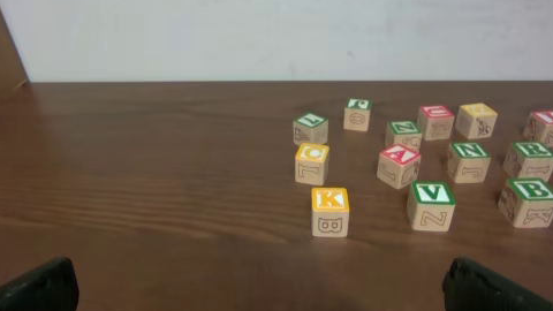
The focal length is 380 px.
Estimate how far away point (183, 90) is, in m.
0.610
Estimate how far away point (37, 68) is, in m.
0.680
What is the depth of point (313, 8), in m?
0.553
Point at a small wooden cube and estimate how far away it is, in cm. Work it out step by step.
Location: (529, 200)
Opposite edges: (529, 179), (529, 227)
Size in the image = 227 - 179 = 48 px
Physical size ≈ 4.1 cm
Distance = focal length × physical size / size in the image = 380 × 4.1 / 48 = 32.5 cm
